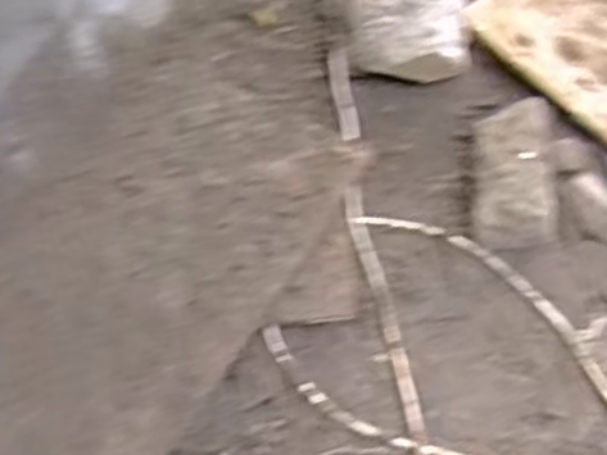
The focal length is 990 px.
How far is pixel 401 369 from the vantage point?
128.0cm

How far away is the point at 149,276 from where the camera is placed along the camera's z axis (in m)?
1.31

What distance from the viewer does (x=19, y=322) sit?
4.260 ft

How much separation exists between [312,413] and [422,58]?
0.54 m

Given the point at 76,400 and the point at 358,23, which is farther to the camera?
the point at 358,23

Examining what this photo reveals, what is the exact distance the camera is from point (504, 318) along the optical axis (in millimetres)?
1323

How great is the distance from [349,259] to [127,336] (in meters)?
0.32

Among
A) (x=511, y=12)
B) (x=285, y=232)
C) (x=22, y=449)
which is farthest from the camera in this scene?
(x=511, y=12)

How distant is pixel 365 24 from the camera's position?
1.48 meters

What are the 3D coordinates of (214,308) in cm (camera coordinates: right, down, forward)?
(-11.5, 10.6, 129.0)

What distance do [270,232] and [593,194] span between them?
17.75 inches

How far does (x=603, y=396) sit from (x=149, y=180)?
686 mm

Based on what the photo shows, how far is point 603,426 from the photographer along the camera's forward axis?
3.961ft

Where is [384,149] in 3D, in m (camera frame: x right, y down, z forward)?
(0.121, -0.117, 1.476)

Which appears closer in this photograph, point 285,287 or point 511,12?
point 285,287

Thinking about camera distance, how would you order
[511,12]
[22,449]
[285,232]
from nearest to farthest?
[22,449], [285,232], [511,12]

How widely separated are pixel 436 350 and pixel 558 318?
6.68 inches

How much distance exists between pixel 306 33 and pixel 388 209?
34.3 cm

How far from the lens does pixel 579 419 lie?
1220mm

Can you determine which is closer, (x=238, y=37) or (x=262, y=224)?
(x=262, y=224)

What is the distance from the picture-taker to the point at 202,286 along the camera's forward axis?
1298mm

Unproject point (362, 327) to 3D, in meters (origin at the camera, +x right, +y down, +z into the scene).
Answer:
(0.079, 0.135, 1.319)

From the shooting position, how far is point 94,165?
55.88 inches
